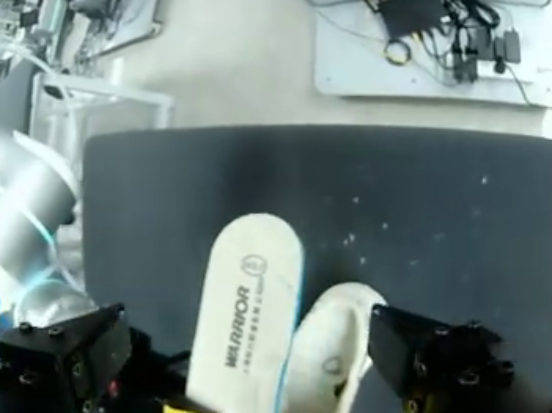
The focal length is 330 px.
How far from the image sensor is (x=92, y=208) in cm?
58.5

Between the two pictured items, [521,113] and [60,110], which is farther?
[60,110]

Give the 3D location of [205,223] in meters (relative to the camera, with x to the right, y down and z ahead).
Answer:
(-0.090, 0.022, 0.418)

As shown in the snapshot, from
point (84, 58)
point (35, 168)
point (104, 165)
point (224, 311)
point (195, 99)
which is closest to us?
point (224, 311)

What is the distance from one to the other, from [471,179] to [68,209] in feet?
1.346

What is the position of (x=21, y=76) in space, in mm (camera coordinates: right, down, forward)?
(-994, -514, 950)

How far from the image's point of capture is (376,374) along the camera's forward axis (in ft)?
1.001

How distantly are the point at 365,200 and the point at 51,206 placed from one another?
0.322 metres

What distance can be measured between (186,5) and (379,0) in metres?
1.054

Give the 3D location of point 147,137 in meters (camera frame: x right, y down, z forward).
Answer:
(-0.198, -0.107, 0.479)

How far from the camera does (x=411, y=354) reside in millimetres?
78

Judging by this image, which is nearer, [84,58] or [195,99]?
[195,99]

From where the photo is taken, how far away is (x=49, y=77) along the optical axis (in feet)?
3.125

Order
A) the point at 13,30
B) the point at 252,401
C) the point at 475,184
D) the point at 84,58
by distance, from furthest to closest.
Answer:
the point at 13,30 > the point at 84,58 > the point at 475,184 > the point at 252,401

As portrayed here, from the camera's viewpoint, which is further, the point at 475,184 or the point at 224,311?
the point at 475,184

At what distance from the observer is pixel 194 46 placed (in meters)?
1.405

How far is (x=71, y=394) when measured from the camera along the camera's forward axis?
0.190 ft

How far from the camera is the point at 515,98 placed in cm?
69.9

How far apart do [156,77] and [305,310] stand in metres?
1.585

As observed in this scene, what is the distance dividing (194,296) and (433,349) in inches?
15.94

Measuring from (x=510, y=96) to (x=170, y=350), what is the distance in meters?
0.989

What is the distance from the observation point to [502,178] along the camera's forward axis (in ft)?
0.783

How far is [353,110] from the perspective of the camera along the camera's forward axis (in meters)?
1.027
